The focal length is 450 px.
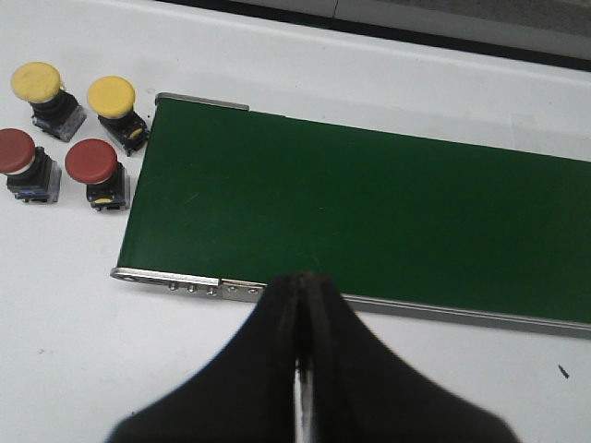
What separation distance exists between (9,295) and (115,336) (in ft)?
0.311

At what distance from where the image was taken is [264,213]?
1.191ft

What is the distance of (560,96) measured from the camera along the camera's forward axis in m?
0.531

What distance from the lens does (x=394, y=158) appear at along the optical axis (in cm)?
39.5

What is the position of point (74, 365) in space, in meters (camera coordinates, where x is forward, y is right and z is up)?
(0.368, -0.179, -0.133)

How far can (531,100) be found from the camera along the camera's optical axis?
52.4 cm

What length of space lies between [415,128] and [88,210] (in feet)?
1.108

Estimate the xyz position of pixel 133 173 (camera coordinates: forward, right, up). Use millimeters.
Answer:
(432, -155, 27)

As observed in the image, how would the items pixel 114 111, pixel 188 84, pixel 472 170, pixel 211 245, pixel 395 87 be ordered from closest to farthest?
pixel 211 245 → pixel 114 111 → pixel 472 170 → pixel 188 84 → pixel 395 87

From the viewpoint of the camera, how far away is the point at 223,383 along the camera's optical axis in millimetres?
69

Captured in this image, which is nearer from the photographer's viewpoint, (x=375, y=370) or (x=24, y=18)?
(x=375, y=370)

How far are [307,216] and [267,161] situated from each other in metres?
0.058

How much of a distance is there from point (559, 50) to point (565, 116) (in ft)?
0.271

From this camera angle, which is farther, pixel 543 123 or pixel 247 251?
pixel 543 123

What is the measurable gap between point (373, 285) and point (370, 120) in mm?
205

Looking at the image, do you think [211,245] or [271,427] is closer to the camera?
[271,427]

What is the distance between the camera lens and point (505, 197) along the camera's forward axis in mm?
394

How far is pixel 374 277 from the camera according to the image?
1.163 feet

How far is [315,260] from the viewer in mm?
354

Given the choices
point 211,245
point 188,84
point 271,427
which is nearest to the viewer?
point 271,427

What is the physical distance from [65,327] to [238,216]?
17.3 centimetres

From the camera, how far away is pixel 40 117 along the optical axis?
0.405 m

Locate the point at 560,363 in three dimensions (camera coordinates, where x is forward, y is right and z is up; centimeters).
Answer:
(41.8, 24.2, -14.9)
